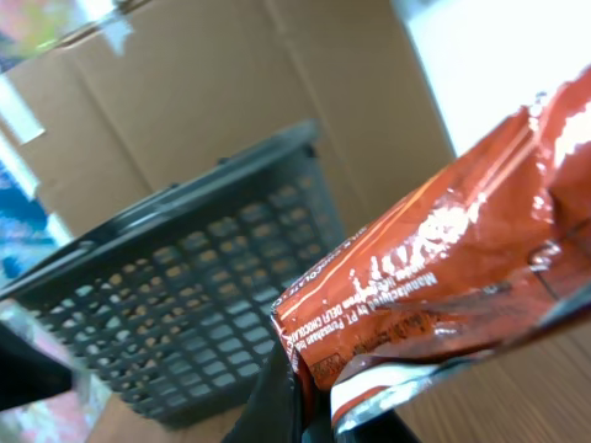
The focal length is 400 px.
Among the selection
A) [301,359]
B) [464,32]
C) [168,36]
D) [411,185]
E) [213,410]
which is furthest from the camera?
[411,185]

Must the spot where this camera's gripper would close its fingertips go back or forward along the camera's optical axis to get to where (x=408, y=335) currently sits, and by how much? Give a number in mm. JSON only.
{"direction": "back", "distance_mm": 30}

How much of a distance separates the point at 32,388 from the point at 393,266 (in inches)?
12.22

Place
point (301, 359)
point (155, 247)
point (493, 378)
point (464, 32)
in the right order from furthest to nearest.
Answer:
1. point (464, 32)
2. point (155, 247)
3. point (493, 378)
4. point (301, 359)

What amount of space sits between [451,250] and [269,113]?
0.828m

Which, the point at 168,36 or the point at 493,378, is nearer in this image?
the point at 493,378

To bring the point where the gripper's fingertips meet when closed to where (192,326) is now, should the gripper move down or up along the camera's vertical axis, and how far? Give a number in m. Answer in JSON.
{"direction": "down", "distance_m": 0.092}

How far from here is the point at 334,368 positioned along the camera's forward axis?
2.90 inches

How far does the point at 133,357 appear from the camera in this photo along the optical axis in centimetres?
50.9

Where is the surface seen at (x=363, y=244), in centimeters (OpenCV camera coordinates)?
(1.2, 0.4, 7.1)

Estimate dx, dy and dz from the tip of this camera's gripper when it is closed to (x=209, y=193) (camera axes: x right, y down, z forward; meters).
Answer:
(-0.088, -0.062, 0.312)

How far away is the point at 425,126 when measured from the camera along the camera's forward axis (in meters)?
0.867

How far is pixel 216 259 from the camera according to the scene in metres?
0.444

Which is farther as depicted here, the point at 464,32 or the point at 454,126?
the point at 454,126

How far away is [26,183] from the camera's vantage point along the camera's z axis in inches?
35.01

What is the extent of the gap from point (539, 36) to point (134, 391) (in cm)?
67.7

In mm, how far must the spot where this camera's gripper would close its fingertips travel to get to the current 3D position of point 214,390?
478

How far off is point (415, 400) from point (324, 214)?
0.721 ft

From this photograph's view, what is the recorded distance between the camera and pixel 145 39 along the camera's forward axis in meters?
0.810

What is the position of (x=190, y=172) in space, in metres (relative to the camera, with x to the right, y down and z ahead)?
(-0.230, -0.107, 0.884)

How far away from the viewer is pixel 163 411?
1.802 feet

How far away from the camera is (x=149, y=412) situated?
21.82 inches

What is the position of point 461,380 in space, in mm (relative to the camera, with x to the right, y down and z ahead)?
(169, 162, 401)

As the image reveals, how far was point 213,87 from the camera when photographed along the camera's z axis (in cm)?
83.6

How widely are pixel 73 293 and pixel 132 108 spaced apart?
52.0 centimetres

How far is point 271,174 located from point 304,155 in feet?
0.155

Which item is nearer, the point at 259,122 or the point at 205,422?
the point at 205,422
